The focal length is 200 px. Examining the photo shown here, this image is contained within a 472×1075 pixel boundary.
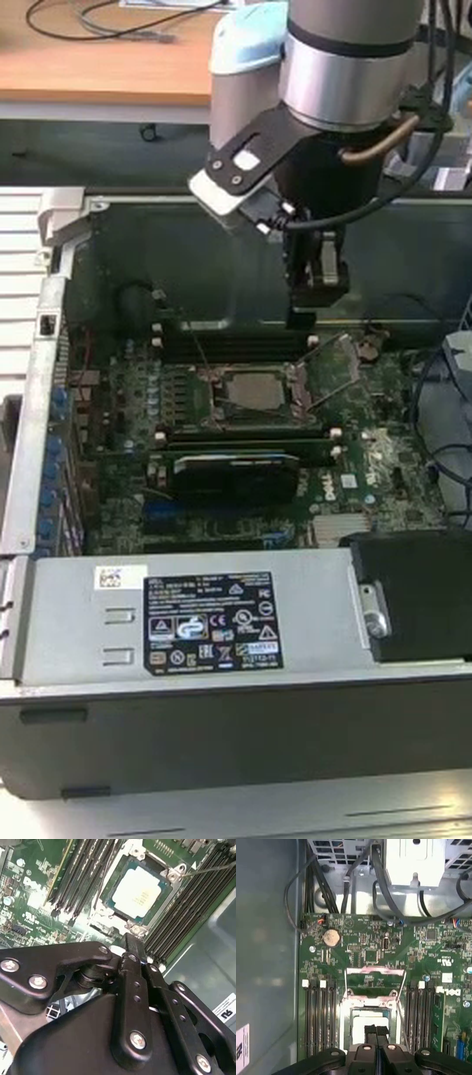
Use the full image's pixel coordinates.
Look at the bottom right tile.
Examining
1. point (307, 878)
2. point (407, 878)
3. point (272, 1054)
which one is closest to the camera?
point (407, 878)

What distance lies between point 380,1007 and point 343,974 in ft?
0.207

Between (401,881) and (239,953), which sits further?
(401,881)

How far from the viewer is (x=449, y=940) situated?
9.34 inches

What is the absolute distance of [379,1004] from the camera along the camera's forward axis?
240 mm

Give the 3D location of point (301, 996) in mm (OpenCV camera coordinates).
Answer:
(-65, 49, 247)

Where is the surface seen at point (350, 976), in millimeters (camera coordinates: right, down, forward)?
(-4, 23, 241)

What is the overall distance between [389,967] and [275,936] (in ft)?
0.438

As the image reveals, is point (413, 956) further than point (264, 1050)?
Yes

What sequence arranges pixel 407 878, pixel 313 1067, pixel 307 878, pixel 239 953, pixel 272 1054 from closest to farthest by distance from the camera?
pixel 313 1067
pixel 239 953
pixel 407 878
pixel 272 1054
pixel 307 878

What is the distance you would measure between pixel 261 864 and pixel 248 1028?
12.5 cm

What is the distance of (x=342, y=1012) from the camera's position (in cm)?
24.3

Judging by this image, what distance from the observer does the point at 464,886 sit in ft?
0.817

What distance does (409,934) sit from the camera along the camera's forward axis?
239 millimetres

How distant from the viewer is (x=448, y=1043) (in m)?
0.232

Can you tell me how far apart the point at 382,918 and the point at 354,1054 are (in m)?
0.170

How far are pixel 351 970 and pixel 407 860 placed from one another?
134 millimetres

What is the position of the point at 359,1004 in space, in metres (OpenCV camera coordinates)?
(0.007, 0.059, 0.240)

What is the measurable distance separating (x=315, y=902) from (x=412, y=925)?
129 millimetres

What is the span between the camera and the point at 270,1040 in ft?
0.592

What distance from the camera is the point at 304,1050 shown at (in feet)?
0.812

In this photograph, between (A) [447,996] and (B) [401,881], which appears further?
(A) [447,996]

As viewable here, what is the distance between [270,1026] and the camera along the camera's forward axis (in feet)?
0.593
